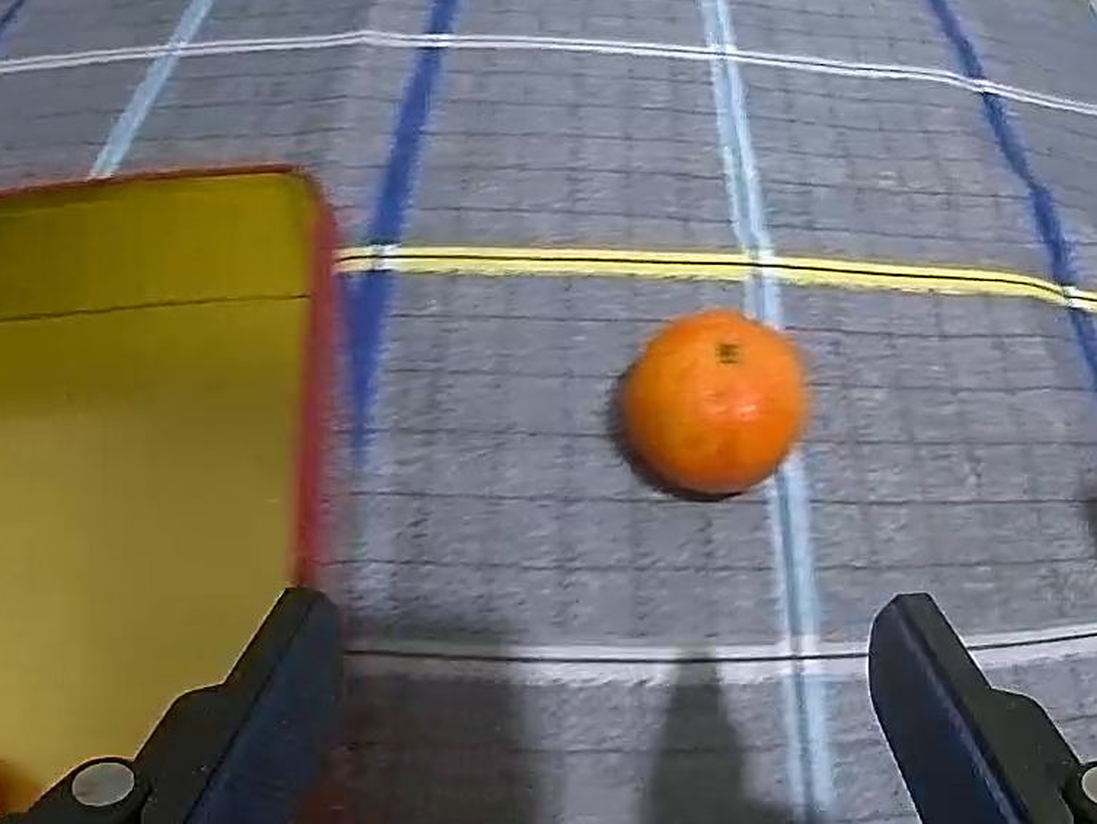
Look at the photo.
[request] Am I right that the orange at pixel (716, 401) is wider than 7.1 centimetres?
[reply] no
